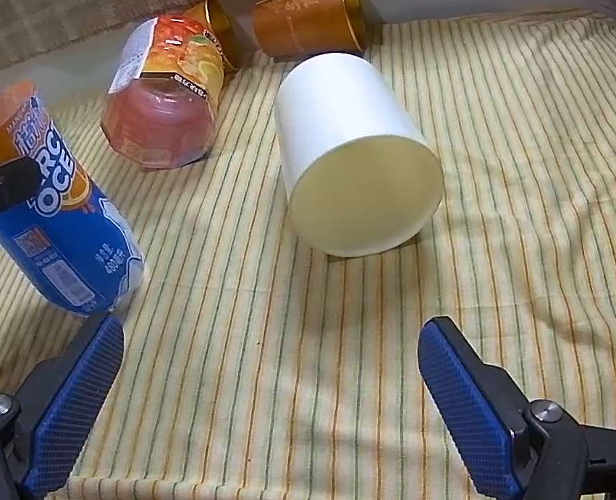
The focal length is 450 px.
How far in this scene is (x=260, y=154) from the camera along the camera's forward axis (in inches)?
11.74

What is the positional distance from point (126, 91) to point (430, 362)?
23.9 cm

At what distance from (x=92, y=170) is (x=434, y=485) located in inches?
12.95

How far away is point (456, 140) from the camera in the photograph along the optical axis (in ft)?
0.877

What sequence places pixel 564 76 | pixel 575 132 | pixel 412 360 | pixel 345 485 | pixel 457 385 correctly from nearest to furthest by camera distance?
pixel 457 385, pixel 345 485, pixel 412 360, pixel 575 132, pixel 564 76

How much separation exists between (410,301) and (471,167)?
0.316 ft

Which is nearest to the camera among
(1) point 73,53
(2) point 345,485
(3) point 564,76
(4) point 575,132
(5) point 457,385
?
(5) point 457,385

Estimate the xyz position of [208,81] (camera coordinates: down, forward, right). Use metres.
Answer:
(-0.114, 0.283, -0.067)

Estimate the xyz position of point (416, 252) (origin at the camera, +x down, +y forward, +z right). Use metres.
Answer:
(0.002, 0.226, 0.056)

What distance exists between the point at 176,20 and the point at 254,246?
0.185 meters

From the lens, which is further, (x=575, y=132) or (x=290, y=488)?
(x=575, y=132)

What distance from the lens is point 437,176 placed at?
0.651 ft

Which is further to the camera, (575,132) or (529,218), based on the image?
(575,132)

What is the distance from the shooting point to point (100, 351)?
3.79 inches

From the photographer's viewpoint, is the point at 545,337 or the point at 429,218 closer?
the point at 545,337

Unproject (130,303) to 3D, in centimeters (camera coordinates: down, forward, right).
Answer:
(3.3, 24.3, -10.1)

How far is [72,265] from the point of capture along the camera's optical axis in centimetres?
19.8

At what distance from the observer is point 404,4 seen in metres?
0.355

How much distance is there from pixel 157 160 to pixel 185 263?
3.59 inches

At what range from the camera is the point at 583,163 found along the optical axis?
0.231 m

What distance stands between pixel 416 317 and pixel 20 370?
0.745ft

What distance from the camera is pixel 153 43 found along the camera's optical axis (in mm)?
272

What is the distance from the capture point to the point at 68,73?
0.418 m
